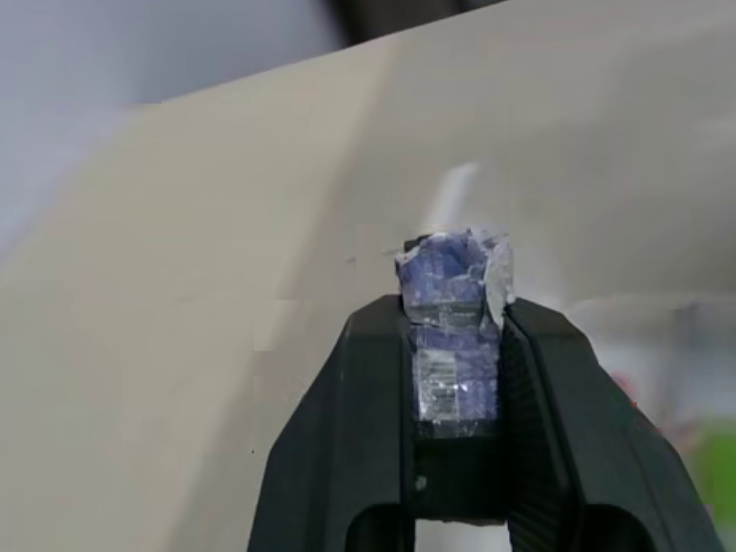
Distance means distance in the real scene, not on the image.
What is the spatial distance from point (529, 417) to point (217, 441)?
1.024 feet

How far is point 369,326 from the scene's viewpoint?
82 millimetres

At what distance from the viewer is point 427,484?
78 millimetres

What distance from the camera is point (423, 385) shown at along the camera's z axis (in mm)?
81

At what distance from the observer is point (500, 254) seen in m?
0.092

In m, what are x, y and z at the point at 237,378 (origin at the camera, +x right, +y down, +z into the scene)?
(-0.079, 0.063, 0.390)

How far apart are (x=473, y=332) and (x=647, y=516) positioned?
3.3cm

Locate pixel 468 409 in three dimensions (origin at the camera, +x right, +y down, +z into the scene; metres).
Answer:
(0.013, 0.017, 0.079)

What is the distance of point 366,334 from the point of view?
0.256 ft

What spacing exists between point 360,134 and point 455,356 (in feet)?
1.720

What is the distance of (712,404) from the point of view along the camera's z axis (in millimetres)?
234

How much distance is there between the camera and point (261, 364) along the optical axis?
0.391 meters

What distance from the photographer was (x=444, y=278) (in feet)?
0.293

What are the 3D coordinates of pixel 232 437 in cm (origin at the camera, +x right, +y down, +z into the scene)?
(-7.4, 9.0, 35.2)

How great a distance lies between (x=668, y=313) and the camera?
27.8 cm
